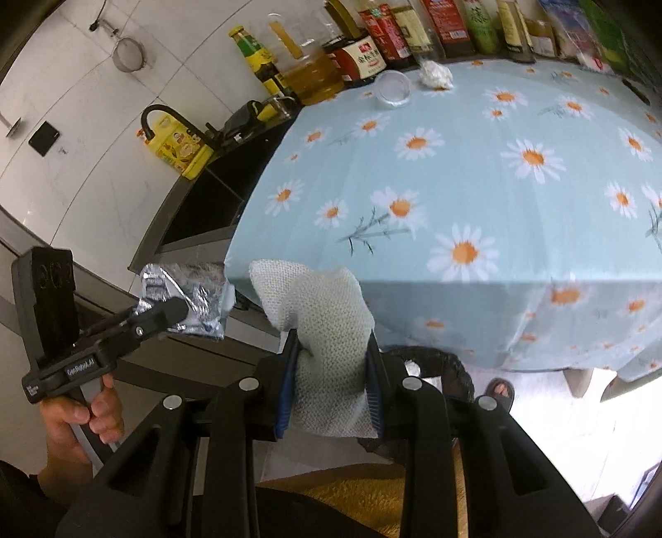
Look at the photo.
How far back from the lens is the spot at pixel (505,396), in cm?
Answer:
67.8 cm
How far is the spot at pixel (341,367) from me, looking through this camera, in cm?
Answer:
9.6 cm
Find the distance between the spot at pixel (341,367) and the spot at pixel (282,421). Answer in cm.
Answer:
3.4 cm
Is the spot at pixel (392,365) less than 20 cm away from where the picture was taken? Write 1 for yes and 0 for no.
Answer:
1
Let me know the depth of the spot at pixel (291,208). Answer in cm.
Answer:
30.7 cm
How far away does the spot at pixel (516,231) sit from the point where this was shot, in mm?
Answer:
152 mm
